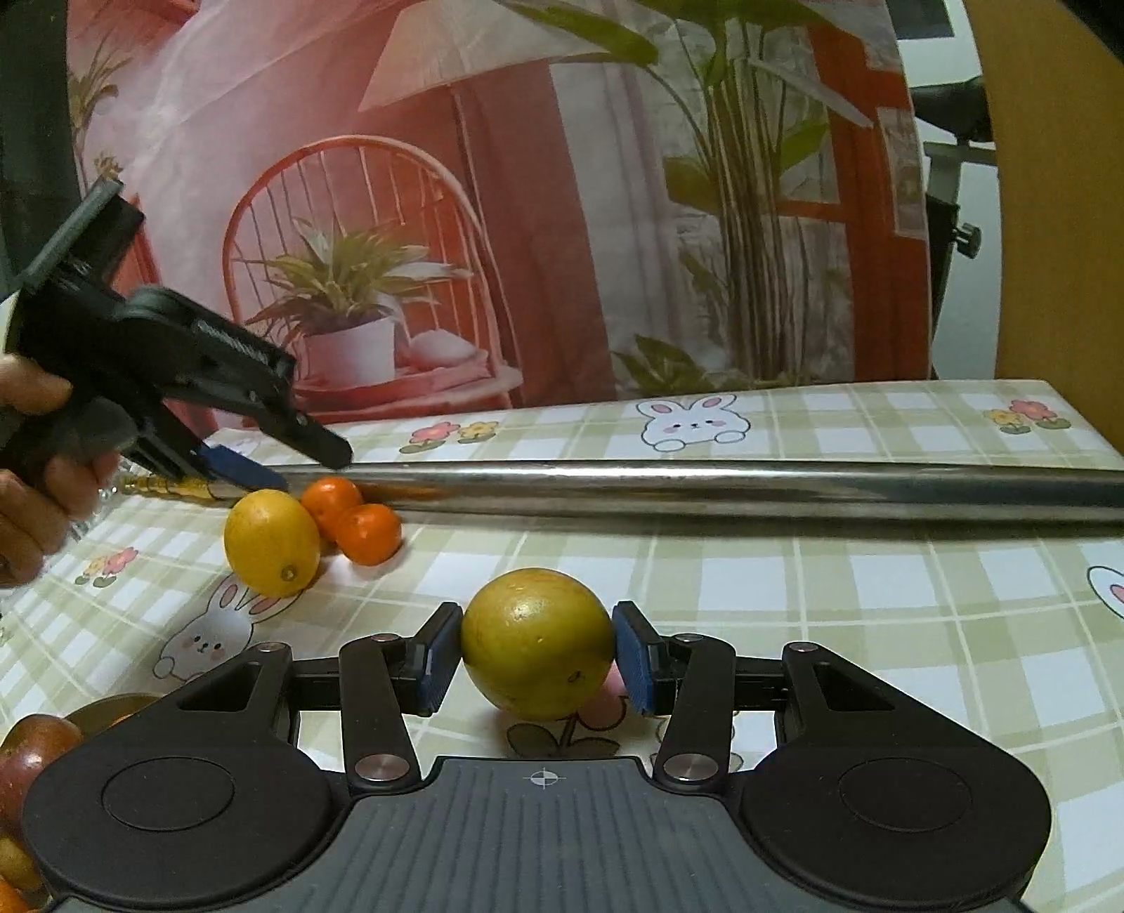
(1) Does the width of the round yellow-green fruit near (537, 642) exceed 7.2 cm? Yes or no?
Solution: no
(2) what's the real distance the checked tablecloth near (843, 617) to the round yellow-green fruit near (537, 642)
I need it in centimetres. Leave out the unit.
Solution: 12.4
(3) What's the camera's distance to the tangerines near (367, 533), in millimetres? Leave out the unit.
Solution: 261
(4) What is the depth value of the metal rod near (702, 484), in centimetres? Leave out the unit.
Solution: 22.7
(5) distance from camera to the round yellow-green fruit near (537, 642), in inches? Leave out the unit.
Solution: 4.9
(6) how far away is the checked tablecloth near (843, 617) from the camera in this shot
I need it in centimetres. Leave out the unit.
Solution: 17.0
